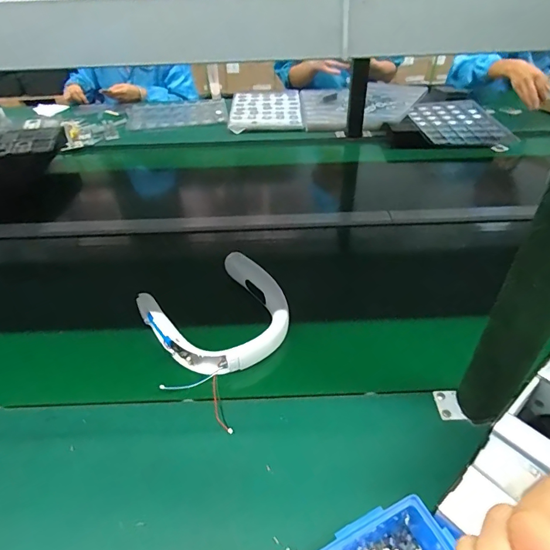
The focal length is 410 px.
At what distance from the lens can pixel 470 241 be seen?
4.138 feet

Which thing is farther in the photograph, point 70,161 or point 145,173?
point 145,173

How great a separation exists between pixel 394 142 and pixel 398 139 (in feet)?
0.041

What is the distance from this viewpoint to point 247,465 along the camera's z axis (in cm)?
47.4

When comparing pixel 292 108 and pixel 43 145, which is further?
pixel 292 108

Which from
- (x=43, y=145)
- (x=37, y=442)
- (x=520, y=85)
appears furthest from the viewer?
(x=520, y=85)

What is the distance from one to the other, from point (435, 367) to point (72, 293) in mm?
1470

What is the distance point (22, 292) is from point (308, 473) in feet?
5.122

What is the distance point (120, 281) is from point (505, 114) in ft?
5.059

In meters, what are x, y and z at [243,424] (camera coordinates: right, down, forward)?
(-0.040, 0.185, 0.508)

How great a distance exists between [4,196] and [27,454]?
0.857 metres

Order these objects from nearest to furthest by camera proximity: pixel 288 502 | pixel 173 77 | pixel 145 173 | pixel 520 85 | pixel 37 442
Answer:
pixel 288 502 < pixel 37 442 < pixel 520 85 < pixel 173 77 < pixel 145 173

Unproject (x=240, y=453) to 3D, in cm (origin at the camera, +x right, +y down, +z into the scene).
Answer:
(-4.1, 21.1, 48.5)

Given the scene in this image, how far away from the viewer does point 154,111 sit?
4.930 feet

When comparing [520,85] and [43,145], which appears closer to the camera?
[43,145]

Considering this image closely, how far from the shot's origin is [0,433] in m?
0.510

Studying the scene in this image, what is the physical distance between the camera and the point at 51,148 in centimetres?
105.7

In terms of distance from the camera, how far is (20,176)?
3.520 ft

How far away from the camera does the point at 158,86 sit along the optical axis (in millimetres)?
1643

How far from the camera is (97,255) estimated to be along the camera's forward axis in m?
1.556

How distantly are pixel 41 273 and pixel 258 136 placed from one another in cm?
99.7

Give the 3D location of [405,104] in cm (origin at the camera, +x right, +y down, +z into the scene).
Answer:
(42.5, -55.6, 134.0)

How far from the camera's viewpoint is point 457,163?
1251mm
